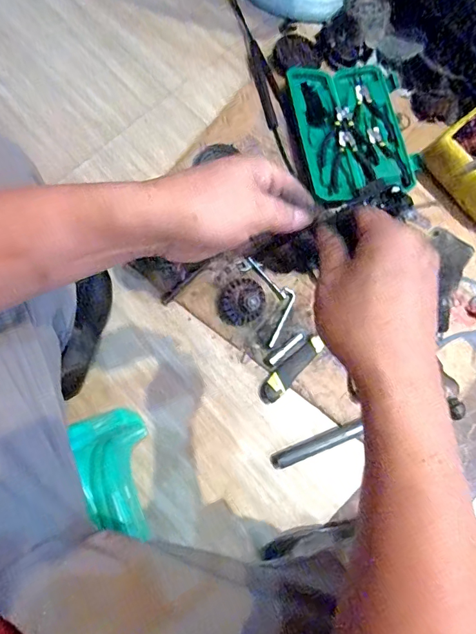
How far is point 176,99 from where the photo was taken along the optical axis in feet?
2.955

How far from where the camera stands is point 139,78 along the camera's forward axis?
35.85 inches

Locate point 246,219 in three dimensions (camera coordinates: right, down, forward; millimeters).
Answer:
(5, -63, 277)

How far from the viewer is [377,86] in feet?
2.974

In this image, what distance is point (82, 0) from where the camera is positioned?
3.082 ft

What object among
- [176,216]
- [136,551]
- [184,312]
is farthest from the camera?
[184,312]

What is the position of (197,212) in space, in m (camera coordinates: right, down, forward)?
(-0.025, -0.064, 0.261)

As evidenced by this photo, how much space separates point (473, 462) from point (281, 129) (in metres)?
0.725

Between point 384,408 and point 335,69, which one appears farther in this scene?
point 335,69

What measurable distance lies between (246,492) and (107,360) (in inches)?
13.07

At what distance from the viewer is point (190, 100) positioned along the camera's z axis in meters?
0.902

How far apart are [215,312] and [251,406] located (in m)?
0.182

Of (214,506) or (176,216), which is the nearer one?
(176,216)

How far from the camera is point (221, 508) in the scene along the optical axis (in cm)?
71.7

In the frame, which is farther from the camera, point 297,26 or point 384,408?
point 297,26

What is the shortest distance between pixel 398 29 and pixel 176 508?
104.8cm

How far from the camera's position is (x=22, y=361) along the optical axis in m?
0.359

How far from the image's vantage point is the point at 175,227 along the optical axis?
0.266m

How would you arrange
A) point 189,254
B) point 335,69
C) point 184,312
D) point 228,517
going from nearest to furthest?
point 189,254, point 228,517, point 184,312, point 335,69

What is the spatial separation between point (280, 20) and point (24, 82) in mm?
586

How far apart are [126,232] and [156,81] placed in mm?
780

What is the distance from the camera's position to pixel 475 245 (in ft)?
2.732

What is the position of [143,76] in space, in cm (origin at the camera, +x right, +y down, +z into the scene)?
(-20.1, -51.2, 90.9)
